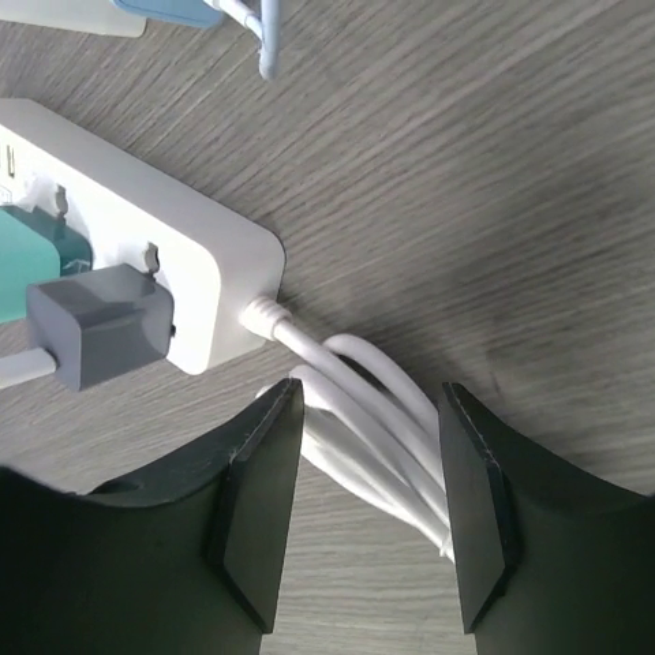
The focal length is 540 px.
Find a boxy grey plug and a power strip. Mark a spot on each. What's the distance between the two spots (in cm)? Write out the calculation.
Boxy grey plug: pixel (105, 319), depth ≈ 15.7 cm
Power strip: pixel (8, 146), depth ≈ 19.9 cm
Offset across the image ≈ 8.8 cm
Depth offset = 19.9 − 15.7 = 4.2 cm
Straight-line distance = √(offset across the image² + depth offset²) = √(8.8² + 4.2²) = 9.8 cm
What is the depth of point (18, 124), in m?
0.203
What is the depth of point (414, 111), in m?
0.149
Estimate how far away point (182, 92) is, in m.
0.188
